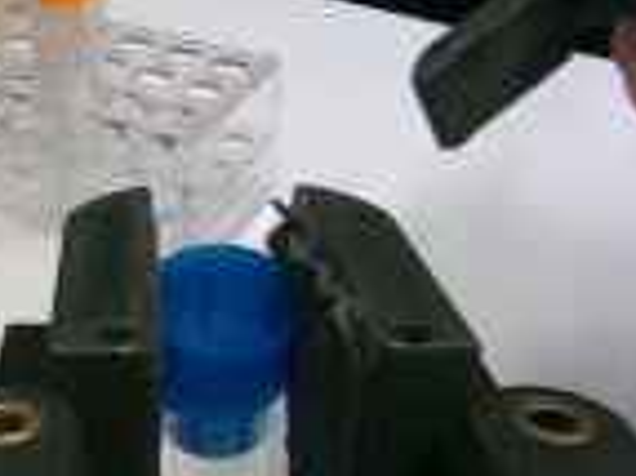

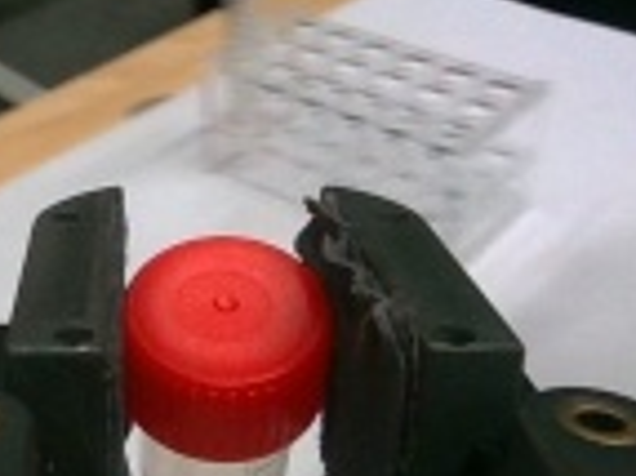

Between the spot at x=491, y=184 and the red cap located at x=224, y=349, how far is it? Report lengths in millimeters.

423 mm

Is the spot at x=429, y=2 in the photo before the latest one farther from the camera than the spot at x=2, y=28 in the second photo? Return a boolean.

false

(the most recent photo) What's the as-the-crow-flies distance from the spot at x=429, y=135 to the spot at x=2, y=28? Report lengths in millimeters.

1878 mm

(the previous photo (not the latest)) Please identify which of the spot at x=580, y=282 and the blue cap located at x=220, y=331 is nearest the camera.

the blue cap located at x=220, y=331

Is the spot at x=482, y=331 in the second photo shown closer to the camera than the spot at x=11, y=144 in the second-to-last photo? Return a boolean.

true

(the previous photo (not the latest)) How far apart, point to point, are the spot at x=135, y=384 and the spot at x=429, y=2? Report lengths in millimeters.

1031 mm

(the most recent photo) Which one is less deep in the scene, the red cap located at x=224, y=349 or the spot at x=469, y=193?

the red cap located at x=224, y=349

